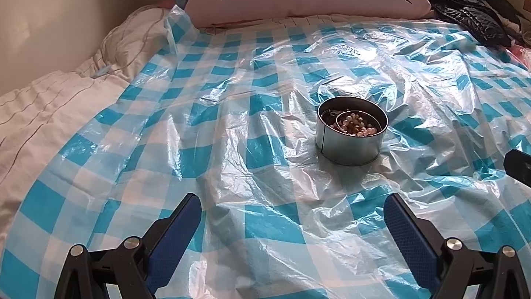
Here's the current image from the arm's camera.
the silver tin near column 348, row 150 grip opening (metres): 0.09
the blue-and-white checked plastic sheet near column 291, row 265 depth (from camera) (metres): 0.16
real distance the silver tin near column 348, row 150 to the blue-and-white checked plastic sheet near column 291, row 265 (metres): 0.16
